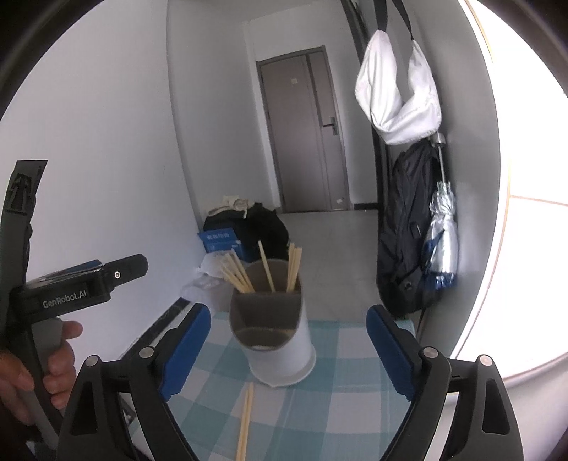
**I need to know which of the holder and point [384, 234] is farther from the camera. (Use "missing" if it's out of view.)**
point [384, 234]

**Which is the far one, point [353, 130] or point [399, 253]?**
point [353, 130]

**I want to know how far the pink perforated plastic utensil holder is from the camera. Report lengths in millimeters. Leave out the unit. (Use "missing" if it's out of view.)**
missing

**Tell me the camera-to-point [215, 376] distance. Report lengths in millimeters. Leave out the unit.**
327

